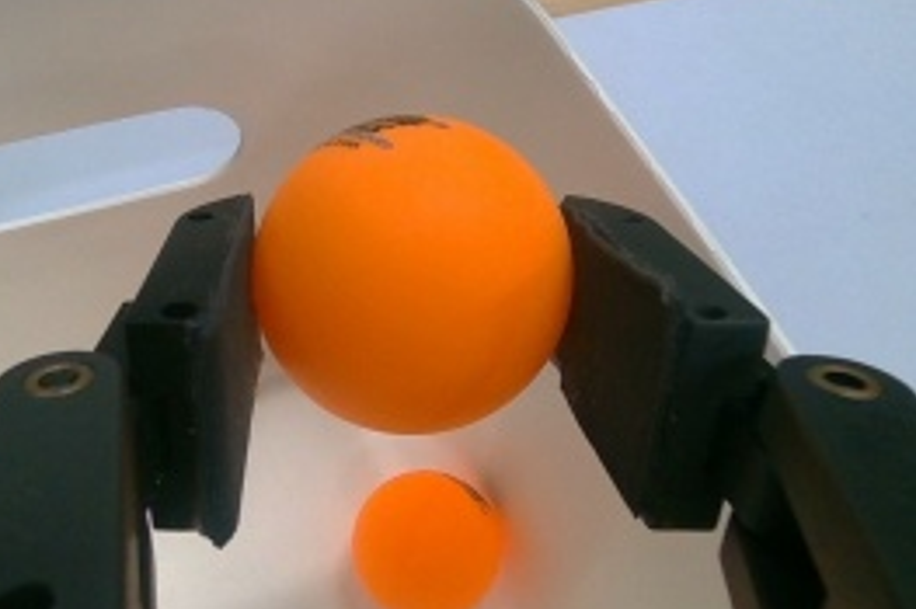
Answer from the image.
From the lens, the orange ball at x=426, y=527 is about 20 cm away.
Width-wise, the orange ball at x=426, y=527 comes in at 4 cm.
